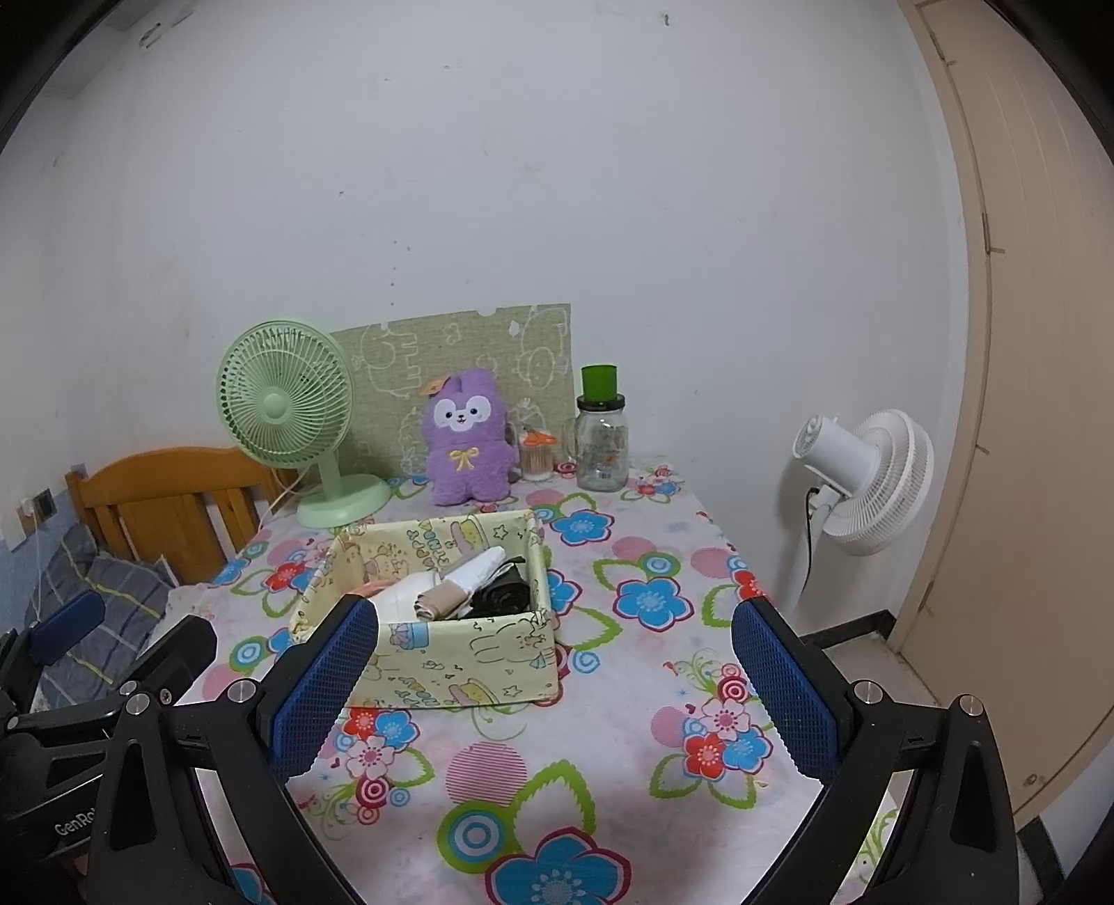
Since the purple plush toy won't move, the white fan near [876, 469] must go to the left in the image to meet it.
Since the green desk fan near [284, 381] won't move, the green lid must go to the left in the image to meet it.
